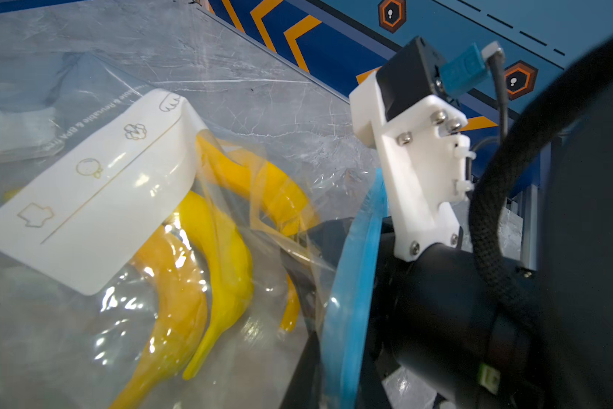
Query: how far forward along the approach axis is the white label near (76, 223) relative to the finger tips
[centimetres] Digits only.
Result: 6.7
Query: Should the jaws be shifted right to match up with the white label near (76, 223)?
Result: No
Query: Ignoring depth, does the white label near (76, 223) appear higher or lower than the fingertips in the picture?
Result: Higher
